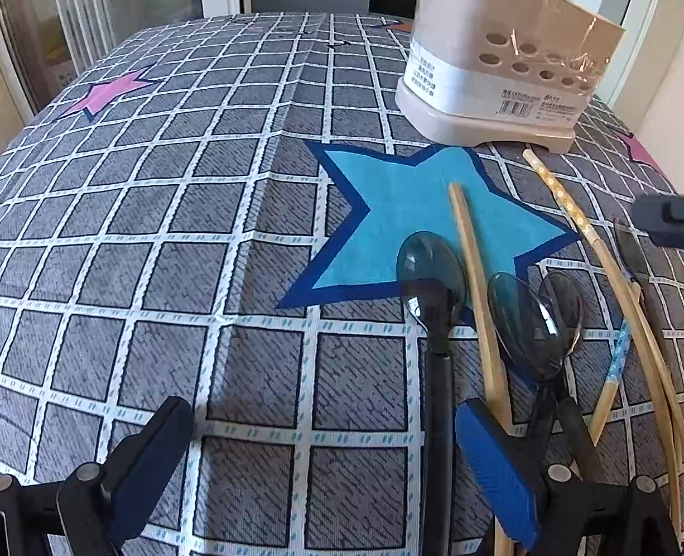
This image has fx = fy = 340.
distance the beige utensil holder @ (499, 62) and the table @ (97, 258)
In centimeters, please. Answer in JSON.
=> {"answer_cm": 25.1}
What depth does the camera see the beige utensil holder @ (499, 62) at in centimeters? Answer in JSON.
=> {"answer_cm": 16.4}
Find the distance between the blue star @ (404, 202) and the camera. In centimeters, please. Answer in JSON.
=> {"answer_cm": 17.6}
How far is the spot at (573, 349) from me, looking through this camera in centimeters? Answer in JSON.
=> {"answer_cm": 13.5}
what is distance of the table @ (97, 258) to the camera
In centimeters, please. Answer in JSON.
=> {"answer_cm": 14.2}
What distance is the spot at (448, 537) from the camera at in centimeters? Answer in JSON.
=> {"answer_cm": 9.0}
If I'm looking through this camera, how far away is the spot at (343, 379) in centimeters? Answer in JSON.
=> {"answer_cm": 12.2}
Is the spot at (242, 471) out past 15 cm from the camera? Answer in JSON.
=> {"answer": false}
